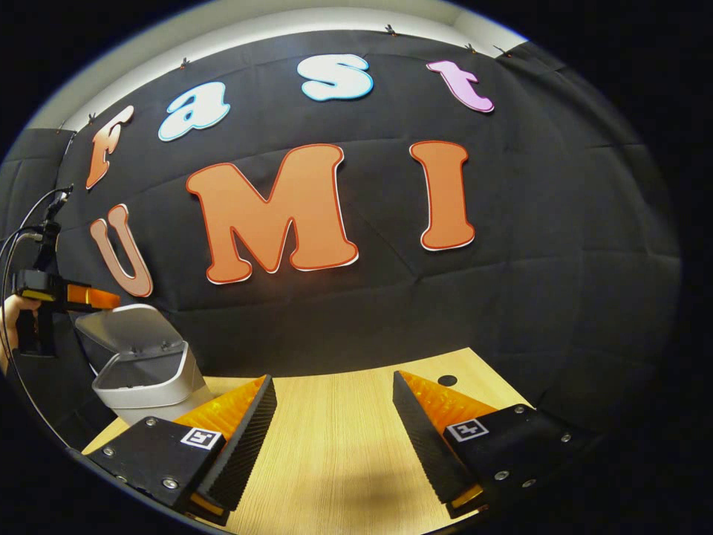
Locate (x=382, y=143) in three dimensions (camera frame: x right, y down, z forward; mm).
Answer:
(58, -267, 399)

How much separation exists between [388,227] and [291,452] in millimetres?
510

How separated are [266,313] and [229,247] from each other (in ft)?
0.569

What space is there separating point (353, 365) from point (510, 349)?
1.557 feet

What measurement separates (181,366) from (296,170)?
1.375 feet

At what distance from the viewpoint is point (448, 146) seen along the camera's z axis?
1.344ft

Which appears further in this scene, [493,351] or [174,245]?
[493,351]

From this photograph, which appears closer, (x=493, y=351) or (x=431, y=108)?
(x=431, y=108)

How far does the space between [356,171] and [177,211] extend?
372 millimetres

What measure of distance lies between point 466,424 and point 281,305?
1.447ft

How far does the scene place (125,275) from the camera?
1.241ft

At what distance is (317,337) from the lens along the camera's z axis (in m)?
0.493

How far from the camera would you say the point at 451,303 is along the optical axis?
1.666 ft

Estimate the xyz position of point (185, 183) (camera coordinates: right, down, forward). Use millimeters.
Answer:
(-339, -201, 363)

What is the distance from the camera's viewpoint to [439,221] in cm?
45.0

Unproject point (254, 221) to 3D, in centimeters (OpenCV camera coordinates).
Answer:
(-18.7, -10.0, 40.5)

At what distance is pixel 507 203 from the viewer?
456mm

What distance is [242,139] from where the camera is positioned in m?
0.361

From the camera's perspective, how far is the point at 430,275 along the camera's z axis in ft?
1.579

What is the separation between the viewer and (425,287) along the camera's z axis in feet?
1.601

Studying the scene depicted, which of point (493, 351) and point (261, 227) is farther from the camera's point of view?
point (493, 351)
